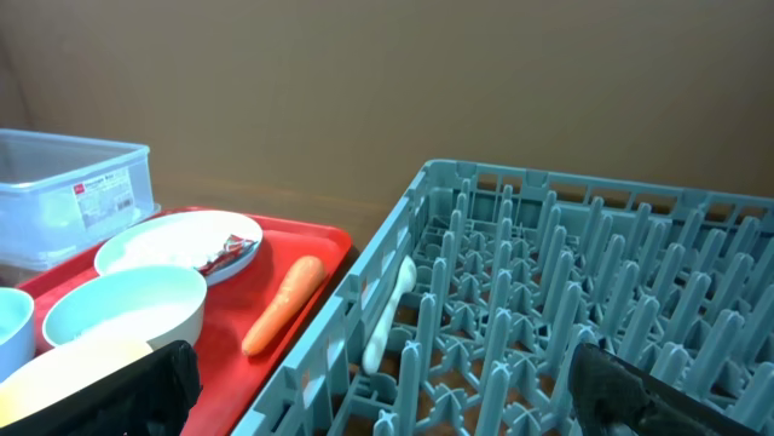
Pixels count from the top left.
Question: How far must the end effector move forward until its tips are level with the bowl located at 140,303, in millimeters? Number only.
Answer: 235

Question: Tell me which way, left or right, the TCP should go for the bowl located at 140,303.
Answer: left

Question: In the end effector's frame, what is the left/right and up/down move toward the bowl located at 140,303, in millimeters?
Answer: left: 236, down: 161

